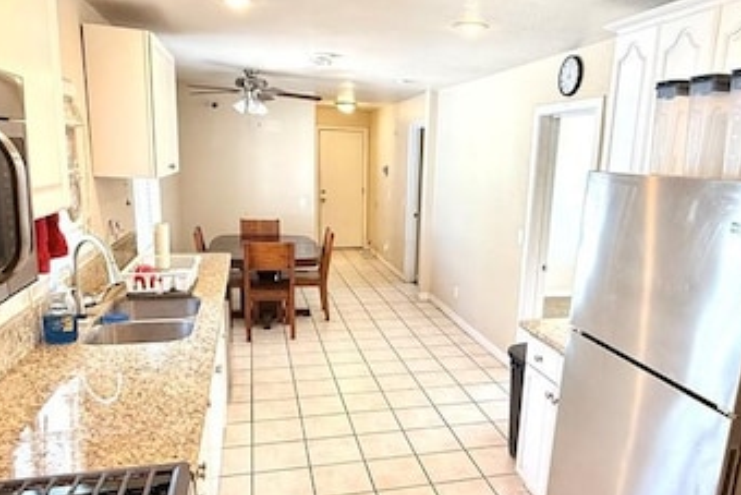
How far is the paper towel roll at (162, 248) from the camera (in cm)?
327.6
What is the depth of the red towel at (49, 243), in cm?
181.2
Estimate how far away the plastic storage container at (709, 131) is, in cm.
165.2
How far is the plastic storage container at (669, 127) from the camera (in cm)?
180.4
